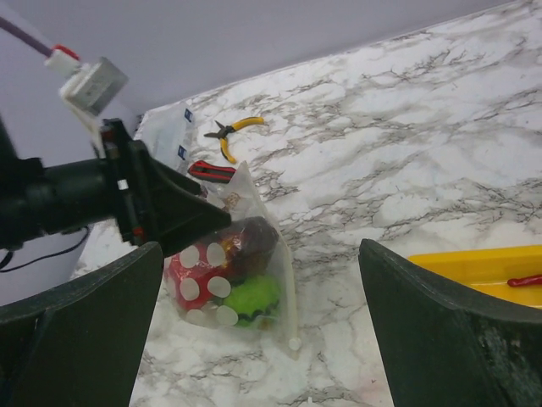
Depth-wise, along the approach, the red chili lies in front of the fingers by 8.0 centimetres.
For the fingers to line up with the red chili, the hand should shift 27.2 centimetres to the right.
